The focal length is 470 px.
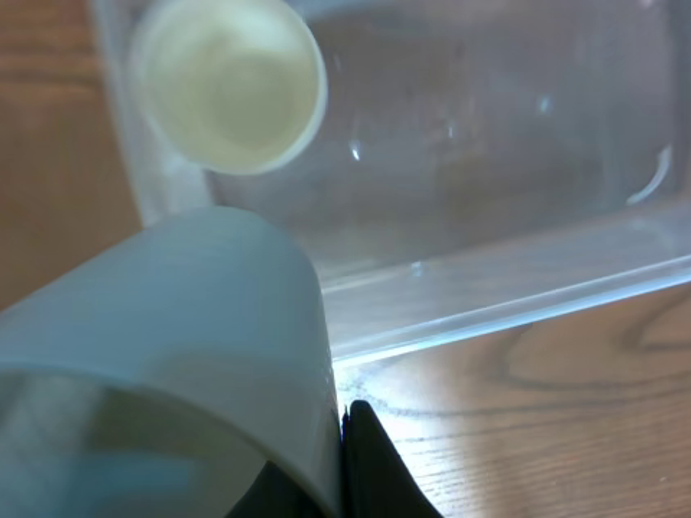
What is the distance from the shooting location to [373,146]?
0.28 metres

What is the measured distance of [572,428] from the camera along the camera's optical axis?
1.092 feet

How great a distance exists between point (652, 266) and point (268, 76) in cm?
27.8

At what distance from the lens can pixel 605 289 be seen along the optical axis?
12.43 inches

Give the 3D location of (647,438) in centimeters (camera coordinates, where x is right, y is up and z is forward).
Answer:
(21.7, -12.9, 34.1)

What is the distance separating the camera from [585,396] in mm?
329

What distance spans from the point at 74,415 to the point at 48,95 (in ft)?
0.75

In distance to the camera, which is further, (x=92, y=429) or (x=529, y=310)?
(x=529, y=310)

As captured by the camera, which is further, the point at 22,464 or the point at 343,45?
the point at 343,45

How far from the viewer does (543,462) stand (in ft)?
1.10

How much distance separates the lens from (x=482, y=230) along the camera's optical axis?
0.30 metres

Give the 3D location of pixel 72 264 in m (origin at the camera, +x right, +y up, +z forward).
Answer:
(-0.167, -0.003, 0.279)

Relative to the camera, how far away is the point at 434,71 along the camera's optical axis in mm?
278

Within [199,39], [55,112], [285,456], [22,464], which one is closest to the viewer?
[285,456]

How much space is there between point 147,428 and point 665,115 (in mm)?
337

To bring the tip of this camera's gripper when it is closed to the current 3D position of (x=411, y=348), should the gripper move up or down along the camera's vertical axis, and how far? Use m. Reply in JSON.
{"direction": "down", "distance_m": 0.025}

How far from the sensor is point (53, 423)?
104mm

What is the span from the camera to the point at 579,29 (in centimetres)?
28.2

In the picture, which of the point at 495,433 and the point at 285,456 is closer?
the point at 285,456

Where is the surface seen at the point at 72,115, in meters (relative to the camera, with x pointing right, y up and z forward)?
(-0.158, 0.083, 0.264)

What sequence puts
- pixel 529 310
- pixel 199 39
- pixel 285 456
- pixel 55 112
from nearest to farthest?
1. pixel 285 456
2. pixel 199 39
3. pixel 55 112
4. pixel 529 310

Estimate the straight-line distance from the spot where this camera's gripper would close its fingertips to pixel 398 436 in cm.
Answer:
24.6

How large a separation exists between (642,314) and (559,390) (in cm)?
7.6

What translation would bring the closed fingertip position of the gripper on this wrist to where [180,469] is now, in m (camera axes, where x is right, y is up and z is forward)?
(-0.036, -0.018, 0.018)

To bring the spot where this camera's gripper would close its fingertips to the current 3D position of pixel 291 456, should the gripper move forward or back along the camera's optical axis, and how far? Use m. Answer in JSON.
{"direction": "back", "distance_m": 0.027}

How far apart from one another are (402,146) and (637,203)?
159mm
